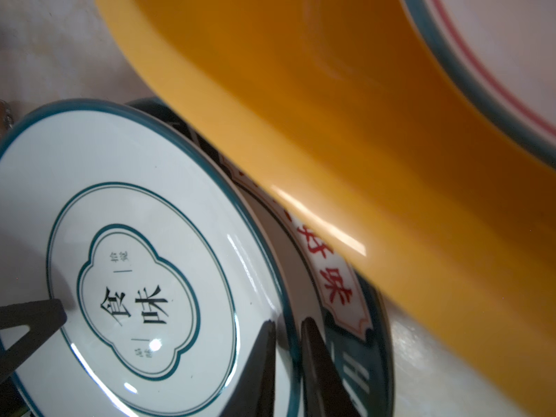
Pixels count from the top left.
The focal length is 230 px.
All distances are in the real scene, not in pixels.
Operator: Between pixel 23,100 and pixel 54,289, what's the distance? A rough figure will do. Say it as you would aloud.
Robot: Sixteen centimetres
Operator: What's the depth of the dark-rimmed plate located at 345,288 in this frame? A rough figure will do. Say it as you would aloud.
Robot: Eight centimetres
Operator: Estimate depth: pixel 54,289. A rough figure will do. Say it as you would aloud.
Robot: Fifteen centimetres
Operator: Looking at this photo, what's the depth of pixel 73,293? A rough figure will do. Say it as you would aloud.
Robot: Fifteen centimetres
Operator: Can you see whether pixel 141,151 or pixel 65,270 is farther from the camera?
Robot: Pixel 65,270
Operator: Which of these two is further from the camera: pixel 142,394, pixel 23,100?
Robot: Pixel 23,100
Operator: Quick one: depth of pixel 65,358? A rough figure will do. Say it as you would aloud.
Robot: Sixteen centimetres
